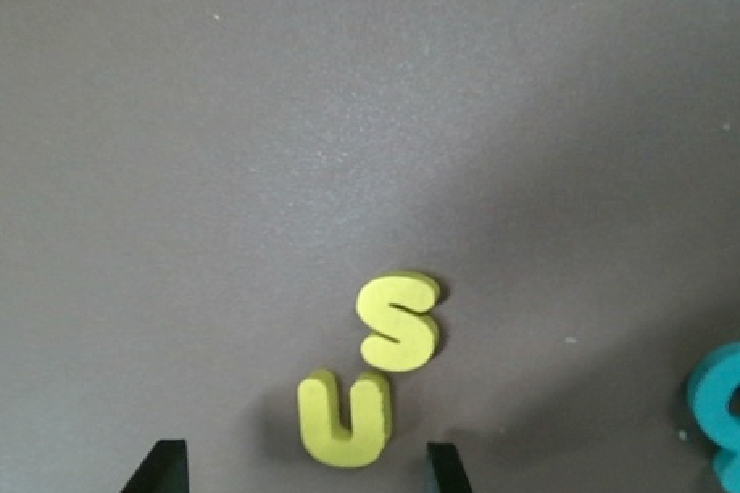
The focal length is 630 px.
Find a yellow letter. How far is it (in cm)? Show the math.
Pixel: (340, 448)
Edge pixels: (300, 418), (390, 418)
Span in pixels = 390 - 300 = 90 px
Physical span ~ 2.5 cm
Distance = focal length * physical span / span in pixels = 630 * 2.5 / 90 = 17.5 cm
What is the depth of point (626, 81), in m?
0.143
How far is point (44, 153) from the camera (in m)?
0.191
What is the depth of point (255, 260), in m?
0.175
